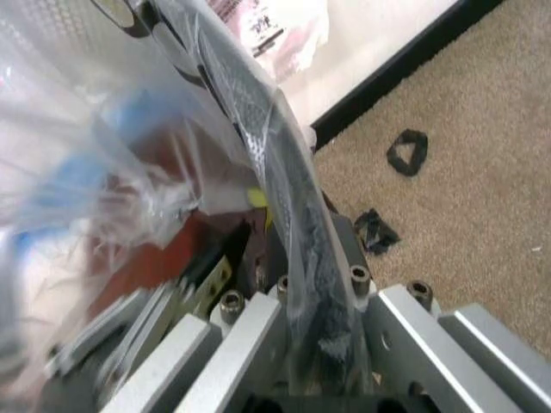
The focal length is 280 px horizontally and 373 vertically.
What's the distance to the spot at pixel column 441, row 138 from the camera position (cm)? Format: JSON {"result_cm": 44.4}
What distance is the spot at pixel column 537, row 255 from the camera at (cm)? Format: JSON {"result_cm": 33.1}
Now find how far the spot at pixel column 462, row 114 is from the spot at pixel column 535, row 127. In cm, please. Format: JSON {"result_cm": 8.9}
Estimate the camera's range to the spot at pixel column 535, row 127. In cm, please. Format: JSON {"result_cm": 38.0}
